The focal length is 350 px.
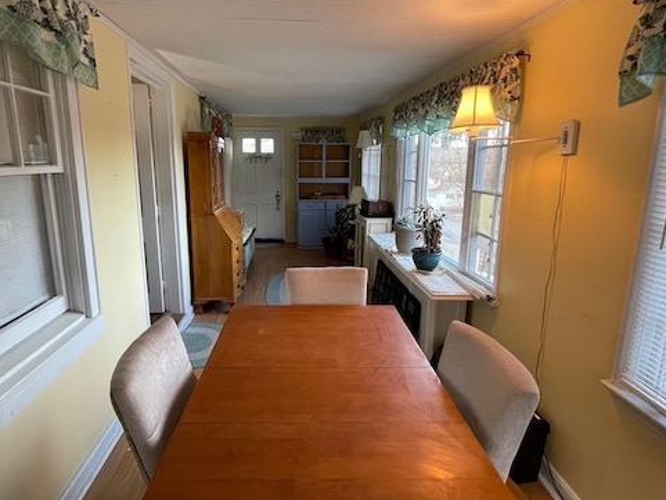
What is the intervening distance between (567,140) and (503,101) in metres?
0.46

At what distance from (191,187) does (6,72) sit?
2.08m

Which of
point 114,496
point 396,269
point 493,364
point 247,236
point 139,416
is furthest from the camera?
point 247,236

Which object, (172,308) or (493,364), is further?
(172,308)

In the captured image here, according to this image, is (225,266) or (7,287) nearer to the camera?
(7,287)

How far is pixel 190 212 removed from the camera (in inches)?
133

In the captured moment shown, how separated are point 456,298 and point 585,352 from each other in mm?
728

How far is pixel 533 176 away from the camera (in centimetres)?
187

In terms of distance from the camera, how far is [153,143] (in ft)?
9.52

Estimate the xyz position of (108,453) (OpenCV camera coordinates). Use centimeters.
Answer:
(-119, 107, 188)

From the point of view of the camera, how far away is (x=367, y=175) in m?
5.66

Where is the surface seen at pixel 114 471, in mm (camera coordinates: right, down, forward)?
(-1103, 1103, 1786)

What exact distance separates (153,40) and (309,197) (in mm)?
4332

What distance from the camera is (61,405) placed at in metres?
1.50

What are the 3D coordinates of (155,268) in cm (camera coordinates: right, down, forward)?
(-164, 16, 318)

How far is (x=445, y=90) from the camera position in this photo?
255 cm

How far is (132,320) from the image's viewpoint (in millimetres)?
2209

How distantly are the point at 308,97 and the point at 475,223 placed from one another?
8.58ft

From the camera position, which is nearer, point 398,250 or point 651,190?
point 651,190

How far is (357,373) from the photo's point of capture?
4.29 ft

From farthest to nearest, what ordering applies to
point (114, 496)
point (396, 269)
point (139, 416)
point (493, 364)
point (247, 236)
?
point (247, 236) > point (396, 269) > point (114, 496) > point (493, 364) > point (139, 416)

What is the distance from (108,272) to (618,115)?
2463 mm

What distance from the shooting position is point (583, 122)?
1.54 meters
